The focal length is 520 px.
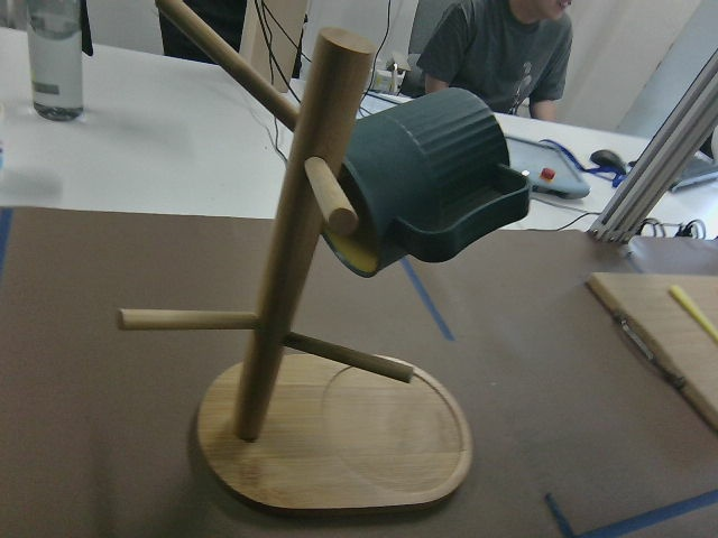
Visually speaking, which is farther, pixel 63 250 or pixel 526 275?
pixel 526 275

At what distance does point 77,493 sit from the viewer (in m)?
0.327

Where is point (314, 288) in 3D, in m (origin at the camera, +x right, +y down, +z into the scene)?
(-0.045, 0.017, 0.520)

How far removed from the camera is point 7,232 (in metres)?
0.450

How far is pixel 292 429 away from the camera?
38.1 cm

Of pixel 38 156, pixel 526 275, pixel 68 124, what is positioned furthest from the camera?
pixel 68 124

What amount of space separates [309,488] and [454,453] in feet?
0.372

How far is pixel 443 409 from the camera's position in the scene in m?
0.419

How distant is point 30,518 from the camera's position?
311mm

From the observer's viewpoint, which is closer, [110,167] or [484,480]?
[484,480]

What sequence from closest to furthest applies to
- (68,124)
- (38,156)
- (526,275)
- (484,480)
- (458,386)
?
(484,480)
(458,386)
(526,275)
(38,156)
(68,124)

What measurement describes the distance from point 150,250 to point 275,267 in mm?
297

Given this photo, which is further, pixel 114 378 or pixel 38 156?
pixel 38 156

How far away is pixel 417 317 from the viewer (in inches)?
19.91

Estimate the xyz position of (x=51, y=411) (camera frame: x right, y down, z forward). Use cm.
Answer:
(-21.5, 9.8, 36.3)

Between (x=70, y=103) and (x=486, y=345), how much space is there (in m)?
0.635

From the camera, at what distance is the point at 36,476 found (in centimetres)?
33.0

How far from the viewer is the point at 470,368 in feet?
1.526

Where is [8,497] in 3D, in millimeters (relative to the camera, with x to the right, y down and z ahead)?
(-216, 139, 318)

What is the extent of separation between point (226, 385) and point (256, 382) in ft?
0.314

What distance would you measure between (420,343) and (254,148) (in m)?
0.466

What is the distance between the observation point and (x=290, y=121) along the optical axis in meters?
0.214

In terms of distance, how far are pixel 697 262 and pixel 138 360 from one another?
71.4cm
